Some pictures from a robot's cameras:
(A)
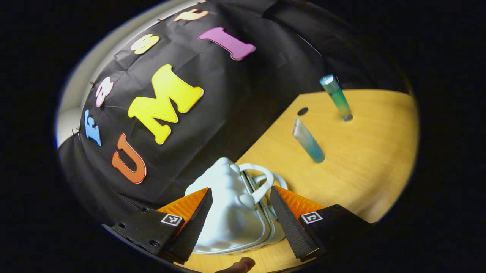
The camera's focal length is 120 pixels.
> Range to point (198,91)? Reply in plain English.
The camera is 456 mm from point (198,91).
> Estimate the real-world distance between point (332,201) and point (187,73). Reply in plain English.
Around 699 mm.
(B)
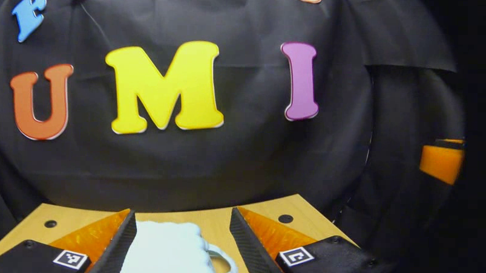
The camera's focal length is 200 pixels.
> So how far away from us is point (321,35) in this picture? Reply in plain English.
About 619 mm.
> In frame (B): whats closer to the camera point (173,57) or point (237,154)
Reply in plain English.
Point (173,57) is the nearer one.
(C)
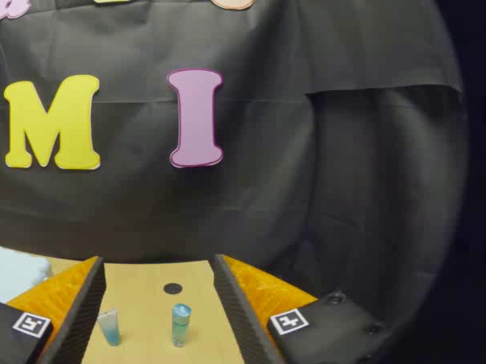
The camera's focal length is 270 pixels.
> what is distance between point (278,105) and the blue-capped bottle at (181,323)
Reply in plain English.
Close to 756 mm.
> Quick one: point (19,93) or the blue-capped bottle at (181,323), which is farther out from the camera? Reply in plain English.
The more distant is point (19,93).
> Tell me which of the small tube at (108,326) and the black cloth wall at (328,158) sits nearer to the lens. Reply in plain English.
That would be the small tube.
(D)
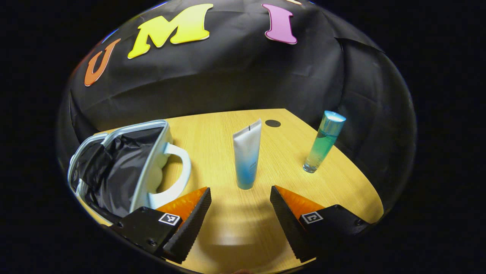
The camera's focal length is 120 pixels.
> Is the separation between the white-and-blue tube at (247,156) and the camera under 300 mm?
yes
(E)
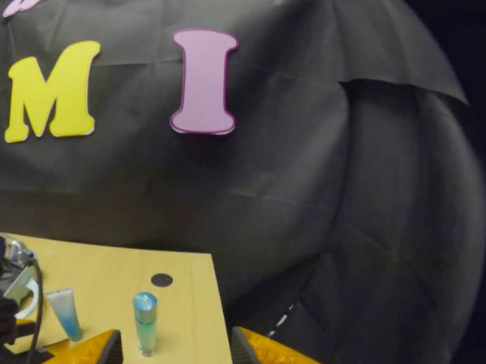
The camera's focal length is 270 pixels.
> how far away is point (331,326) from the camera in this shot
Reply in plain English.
711 mm from the camera.
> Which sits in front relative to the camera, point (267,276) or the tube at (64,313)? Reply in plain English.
The tube at (64,313) is nearer.
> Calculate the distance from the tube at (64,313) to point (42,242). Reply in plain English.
My estimate is 513 mm.
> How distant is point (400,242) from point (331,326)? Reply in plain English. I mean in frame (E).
Estimated: 392 mm.
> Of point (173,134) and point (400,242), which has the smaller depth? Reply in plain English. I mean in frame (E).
That's point (400,242).
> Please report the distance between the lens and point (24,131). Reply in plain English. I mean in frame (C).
589 mm, roughly.
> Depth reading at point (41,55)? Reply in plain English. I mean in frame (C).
Looks like 561 mm.
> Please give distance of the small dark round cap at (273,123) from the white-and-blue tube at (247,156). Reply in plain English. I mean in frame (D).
They're about 275 mm apart.
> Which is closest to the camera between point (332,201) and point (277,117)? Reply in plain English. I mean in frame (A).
Point (332,201) is closer.
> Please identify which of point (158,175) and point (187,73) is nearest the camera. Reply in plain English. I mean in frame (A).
I'd say point (187,73).
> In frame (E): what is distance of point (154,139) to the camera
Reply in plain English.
It's 687 mm away.
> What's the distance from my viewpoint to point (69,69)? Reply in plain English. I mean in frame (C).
Depth: 603 mm.
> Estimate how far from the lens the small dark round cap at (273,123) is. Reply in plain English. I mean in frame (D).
Around 387 mm.
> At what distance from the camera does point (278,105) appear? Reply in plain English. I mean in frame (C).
It's about 849 mm away.
